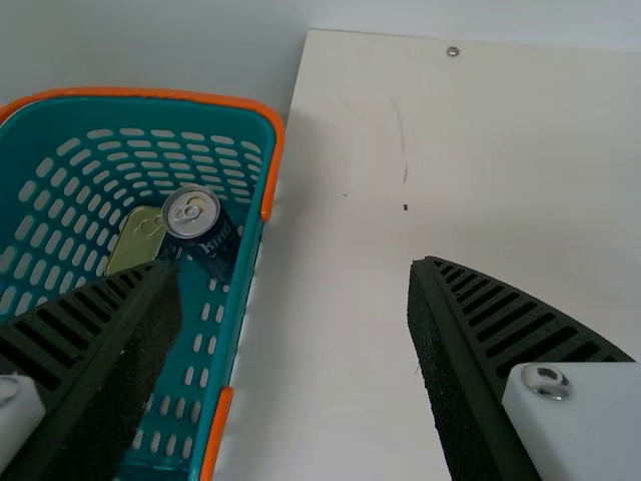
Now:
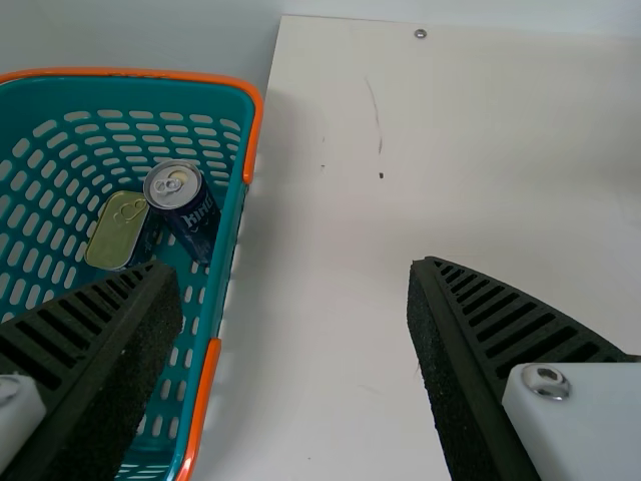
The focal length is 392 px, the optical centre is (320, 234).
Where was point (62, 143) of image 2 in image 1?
[85, 160]
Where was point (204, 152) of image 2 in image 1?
[225, 171]
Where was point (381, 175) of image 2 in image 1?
[405, 207]
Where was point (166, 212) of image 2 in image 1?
[183, 240]
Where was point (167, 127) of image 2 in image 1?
[188, 146]
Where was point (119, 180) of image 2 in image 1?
[141, 193]
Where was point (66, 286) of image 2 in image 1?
hidden
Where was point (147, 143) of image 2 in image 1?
[168, 160]
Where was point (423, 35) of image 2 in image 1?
[455, 53]
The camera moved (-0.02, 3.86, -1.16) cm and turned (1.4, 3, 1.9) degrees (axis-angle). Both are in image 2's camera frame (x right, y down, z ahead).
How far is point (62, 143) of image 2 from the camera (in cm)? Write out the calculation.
Same point in image 1: (85, 160)
Lens distortion: small
Corrected for the turn = (85, 160) rotated by (-1.4, -3, -1.9) degrees = (55, 176)
Disparity in y = 176 - 143 = 33 px
Pixels from centre = 176 - 234 = -58 px
Depth = (focal length * move down - pixels from centre * move ahead) / disparity = (392 * 3.86 - (-58) * (-1.16)) / 33 = (1513.12 - 67.28) / 33 = 1445.84 / 33 = 43.8 cm
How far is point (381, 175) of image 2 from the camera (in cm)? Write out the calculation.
Same point in image 1: (405, 207)
Lens distortion: small
Corrected for the turn = (405, 207) rotated by (-1.4, -3, -1.9) degrees = (383, 214)
Disparity in y = 214 - 175 = 39 px
Pixels from centre = 214 - 234 = -20 px
Depth = (focal length * move down - pixels from centre * move ahead) / disparity = (392 * 3.86 - (-20) * (-1.16)) / 39 = (1513.12 - 23.2) / 39 = 1489.92 / 39 = 38.2 cm
